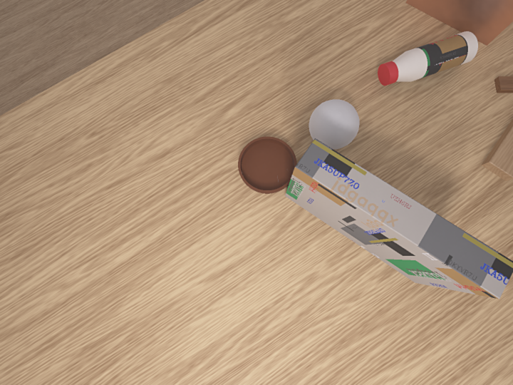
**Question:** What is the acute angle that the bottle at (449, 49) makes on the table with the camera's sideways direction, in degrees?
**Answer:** 19

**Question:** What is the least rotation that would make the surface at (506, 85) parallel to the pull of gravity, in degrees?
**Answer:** 90

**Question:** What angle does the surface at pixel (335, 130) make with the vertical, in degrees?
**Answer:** 52

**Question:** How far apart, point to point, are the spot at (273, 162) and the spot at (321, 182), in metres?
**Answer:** 0.152

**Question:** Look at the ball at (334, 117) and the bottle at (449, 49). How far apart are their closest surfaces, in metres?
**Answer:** 0.074

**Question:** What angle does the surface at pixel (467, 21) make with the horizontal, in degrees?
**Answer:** 90

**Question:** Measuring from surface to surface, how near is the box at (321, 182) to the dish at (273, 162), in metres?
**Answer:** 0.004

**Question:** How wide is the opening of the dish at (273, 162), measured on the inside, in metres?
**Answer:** 0.074

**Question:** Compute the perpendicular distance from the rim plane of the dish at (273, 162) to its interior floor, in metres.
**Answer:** 0.010

